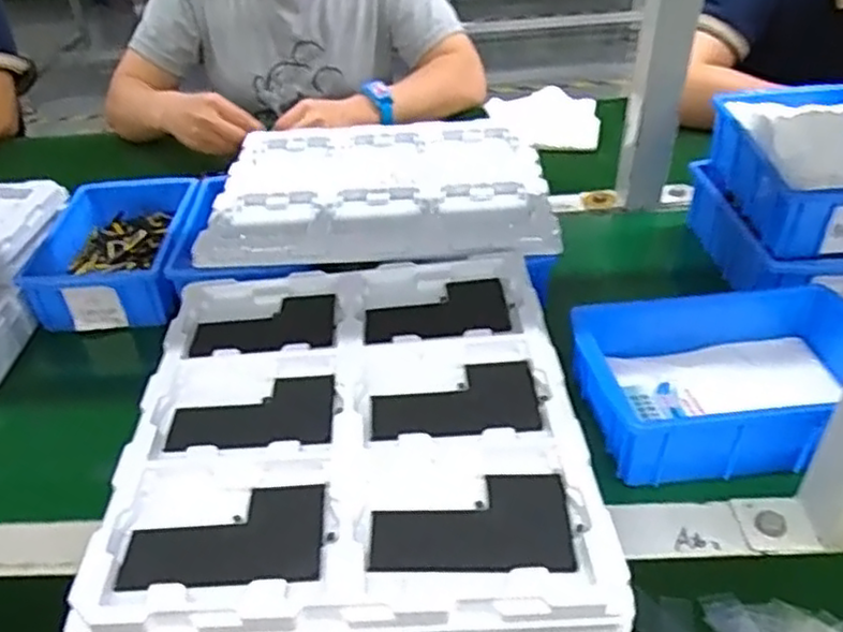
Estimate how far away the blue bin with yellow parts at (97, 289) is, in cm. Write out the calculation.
Edge pixels: (16, 284), (172, 285)
Actual size: about 15.6 cm
Size in the image = sqrt((172 - 16)^2 + (285 - 284)^2) = 156 px
Focal length: about 720 px
Distance from the camera = focal length * actual size / size in the image = 720 * 15.6 / 156 = 72.0 cm
